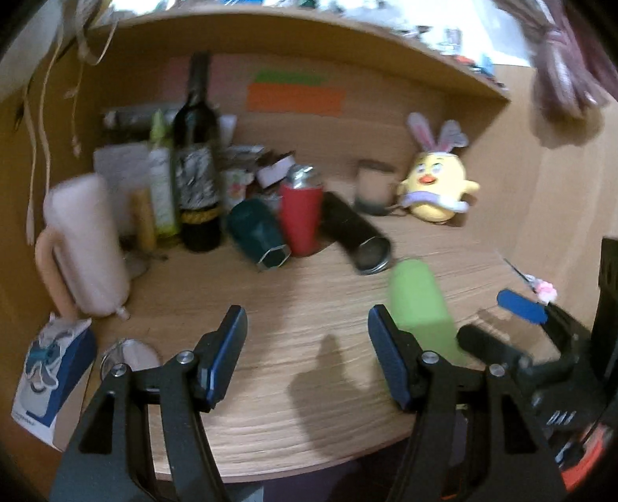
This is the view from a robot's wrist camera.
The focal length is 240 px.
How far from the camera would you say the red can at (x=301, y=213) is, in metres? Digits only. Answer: 0.326
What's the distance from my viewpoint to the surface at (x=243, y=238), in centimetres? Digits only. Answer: 31.6
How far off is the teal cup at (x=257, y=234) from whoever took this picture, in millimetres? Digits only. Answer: 309
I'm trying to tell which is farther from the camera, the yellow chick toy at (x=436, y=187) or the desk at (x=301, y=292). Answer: yellow chick toy
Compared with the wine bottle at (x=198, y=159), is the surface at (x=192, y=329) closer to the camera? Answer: Yes
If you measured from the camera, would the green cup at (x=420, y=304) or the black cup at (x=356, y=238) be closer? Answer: green cup
